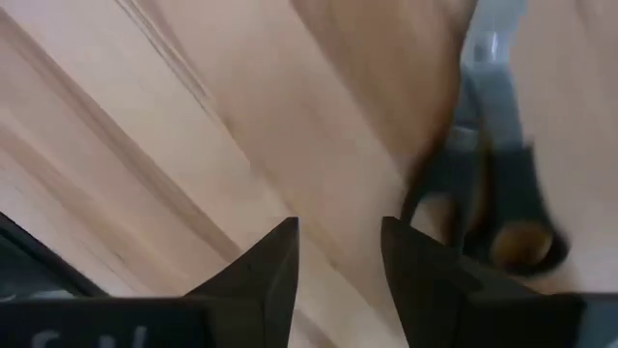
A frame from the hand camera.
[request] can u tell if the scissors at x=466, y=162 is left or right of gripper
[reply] Right.
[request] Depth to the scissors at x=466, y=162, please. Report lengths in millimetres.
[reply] 124 mm.
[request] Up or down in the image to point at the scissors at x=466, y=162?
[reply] Up.
